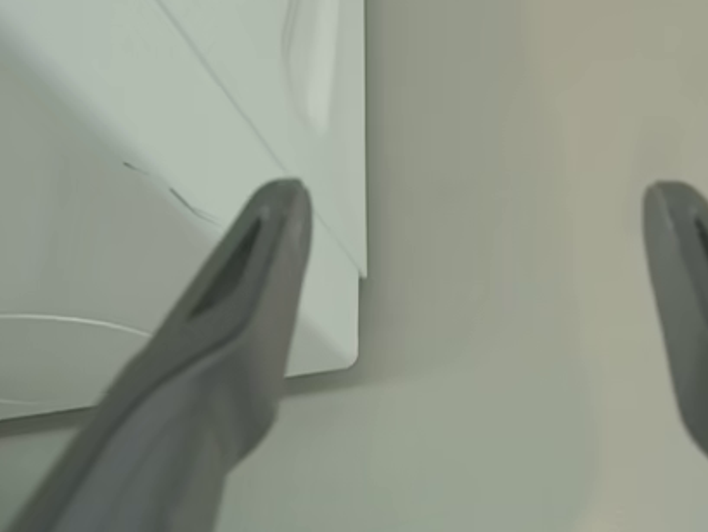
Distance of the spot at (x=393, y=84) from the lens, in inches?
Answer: 18.8
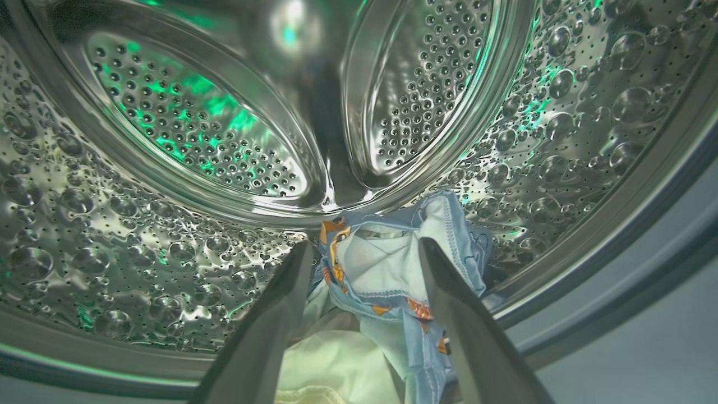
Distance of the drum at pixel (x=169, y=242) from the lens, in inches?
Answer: 11.9
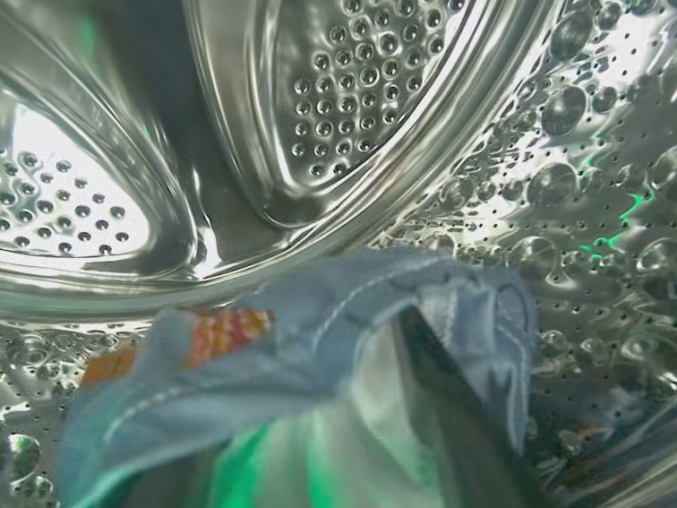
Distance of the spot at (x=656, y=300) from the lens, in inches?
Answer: 7.4
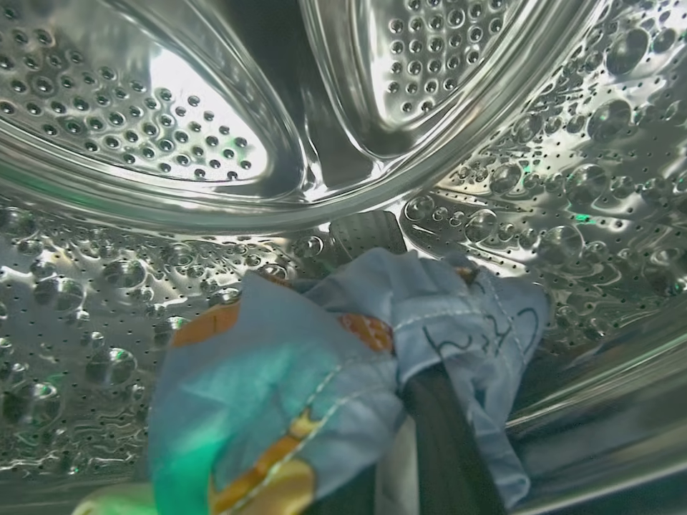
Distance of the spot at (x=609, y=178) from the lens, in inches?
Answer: 7.6
